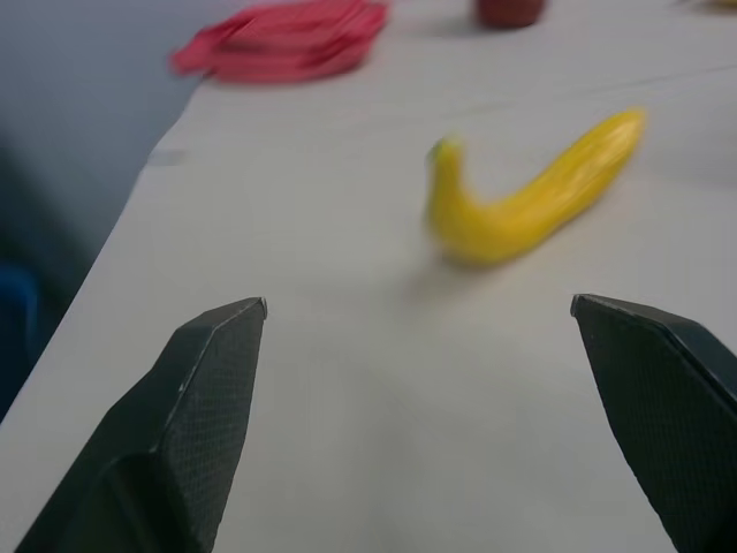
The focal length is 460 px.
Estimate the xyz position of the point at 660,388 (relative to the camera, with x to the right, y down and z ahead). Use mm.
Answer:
(46, 18, 72)

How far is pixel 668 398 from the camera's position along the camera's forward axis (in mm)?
70

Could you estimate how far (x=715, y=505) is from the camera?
0.200 feet

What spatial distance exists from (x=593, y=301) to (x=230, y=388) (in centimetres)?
7.4

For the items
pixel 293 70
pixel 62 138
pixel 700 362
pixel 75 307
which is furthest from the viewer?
pixel 62 138

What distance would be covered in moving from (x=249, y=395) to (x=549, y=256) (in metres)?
0.185

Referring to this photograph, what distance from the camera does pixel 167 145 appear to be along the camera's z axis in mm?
420

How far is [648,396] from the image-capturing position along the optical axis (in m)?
0.075

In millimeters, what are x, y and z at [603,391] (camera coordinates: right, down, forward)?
(47, 23, 90)

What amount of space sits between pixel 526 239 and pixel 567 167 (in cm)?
5.2

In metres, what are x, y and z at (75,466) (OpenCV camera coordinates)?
(-0.036, 0.023, 0.055)

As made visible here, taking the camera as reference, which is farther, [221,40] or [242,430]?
[221,40]

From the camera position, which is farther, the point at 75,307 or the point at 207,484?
the point at 75,307

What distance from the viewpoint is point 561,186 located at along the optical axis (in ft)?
0.764

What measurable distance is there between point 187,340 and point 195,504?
0.024 m

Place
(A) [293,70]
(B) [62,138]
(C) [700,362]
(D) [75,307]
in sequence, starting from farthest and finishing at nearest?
(B) [62,138], (A) [293,70], (D) [75,307], (C) [700,362]

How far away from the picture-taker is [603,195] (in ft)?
0.866

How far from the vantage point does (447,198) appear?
0.638 ft

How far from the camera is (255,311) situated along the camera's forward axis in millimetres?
94

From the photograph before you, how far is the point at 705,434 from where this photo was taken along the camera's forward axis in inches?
2.45

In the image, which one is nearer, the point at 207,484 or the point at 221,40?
the point at 207,484

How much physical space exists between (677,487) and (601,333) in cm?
3.1

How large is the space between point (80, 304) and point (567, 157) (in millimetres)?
288
